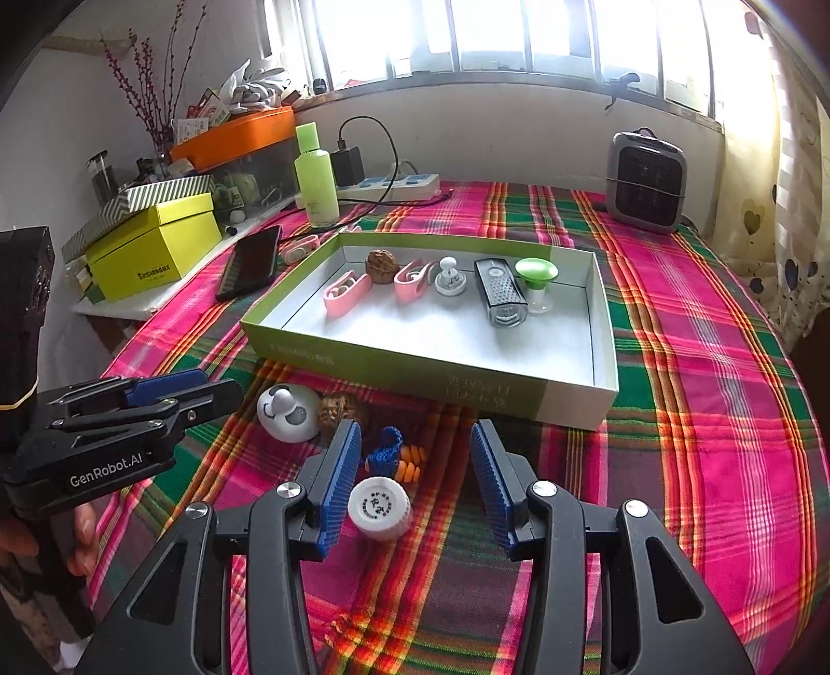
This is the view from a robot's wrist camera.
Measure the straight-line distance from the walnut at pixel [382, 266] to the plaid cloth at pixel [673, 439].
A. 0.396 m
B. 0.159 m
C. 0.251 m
C. 0.251 m
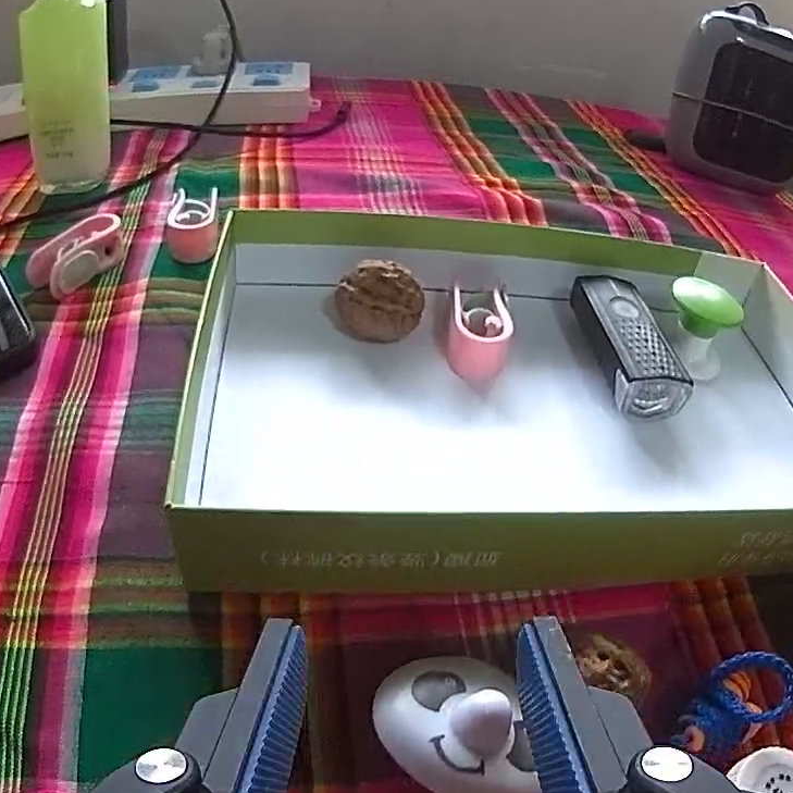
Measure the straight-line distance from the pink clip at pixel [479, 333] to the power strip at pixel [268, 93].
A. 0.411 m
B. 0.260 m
B. 0.260 m
